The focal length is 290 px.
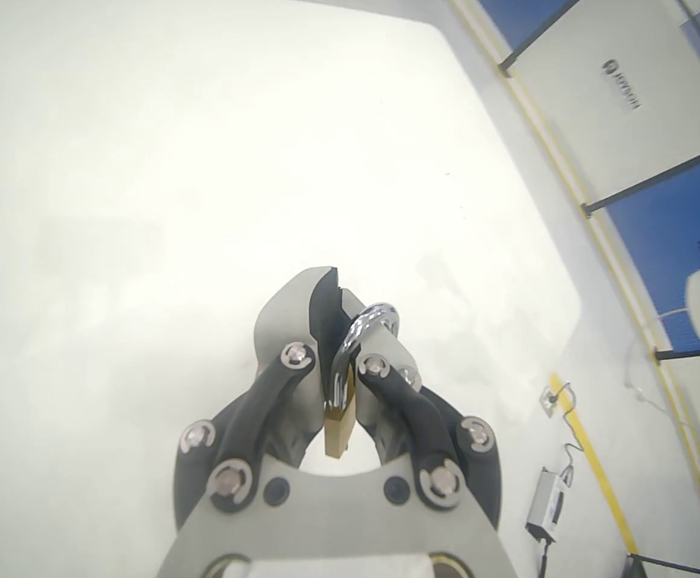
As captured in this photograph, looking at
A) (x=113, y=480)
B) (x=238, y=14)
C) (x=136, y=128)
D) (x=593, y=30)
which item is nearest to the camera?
(x=113, y=480)

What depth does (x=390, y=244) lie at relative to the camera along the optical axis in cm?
30.9

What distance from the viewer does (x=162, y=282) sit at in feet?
0.620

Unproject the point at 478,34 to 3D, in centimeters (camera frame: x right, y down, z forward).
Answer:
(118.6, -235.4, 256.5)

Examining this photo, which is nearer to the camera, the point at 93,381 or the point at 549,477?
the point at 93,381

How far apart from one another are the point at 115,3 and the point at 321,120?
20.1cm

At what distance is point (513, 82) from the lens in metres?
2.543

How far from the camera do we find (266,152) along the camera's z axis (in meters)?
0.258

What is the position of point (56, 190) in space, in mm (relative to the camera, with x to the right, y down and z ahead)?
(-186, -63, 169)

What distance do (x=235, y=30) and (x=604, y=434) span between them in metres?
2.462

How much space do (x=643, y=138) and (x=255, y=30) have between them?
10.032ft

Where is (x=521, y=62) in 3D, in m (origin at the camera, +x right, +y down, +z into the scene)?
(1.520, -2.009, 2.458)

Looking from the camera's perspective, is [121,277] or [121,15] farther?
[121,15]

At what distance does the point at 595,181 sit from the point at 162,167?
10.773 ft

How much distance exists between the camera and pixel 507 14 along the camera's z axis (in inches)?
92.24

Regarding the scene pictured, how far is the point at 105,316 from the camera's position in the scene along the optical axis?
0.551ft

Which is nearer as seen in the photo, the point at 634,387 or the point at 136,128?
the point at 136,128

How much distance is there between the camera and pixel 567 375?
1.626 metres

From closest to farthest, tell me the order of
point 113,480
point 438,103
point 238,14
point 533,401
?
point 113,480
point 238,14
point 533,401
point 438,103

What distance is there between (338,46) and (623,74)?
2923 mm

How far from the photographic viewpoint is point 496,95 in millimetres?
2326

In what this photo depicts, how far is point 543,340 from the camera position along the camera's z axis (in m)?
0.431

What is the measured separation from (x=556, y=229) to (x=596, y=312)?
682 mm
